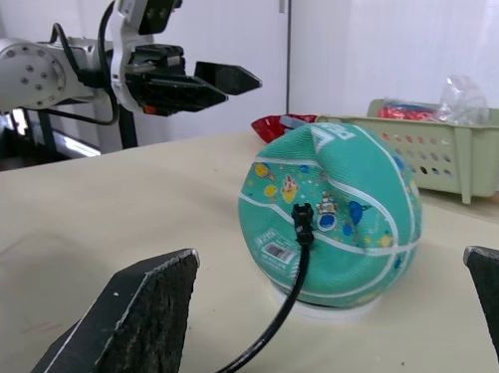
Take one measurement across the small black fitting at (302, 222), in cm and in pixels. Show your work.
True span ≈ 3.5 cm
Edge pixels: (302, 205), (302, 245)
Apparent span = 245 − 205 = 40 px
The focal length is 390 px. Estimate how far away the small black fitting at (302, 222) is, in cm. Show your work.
Depth = focal length × true span / apparent span = 390 × 3.5 / 40 = 34.1 cm
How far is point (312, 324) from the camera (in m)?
0.349
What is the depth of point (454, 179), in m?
0.574
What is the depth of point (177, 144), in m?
0.874
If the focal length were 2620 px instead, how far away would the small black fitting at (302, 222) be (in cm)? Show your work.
Depth = focal length × true span / apparent span = 2620 × 3.5 / 40 = 229.2 cm
